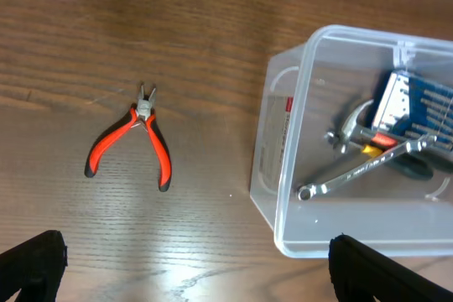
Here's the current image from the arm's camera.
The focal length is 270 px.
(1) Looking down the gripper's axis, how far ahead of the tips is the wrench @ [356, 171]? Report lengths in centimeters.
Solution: 20.2
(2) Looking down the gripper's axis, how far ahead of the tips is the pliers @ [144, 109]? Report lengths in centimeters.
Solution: 18.8
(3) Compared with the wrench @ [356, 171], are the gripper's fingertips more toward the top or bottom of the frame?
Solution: Bottom
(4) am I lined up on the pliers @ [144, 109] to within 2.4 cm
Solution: Nope
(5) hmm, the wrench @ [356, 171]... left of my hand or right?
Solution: right
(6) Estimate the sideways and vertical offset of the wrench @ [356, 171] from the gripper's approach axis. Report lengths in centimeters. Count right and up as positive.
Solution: 18.4, -8.7
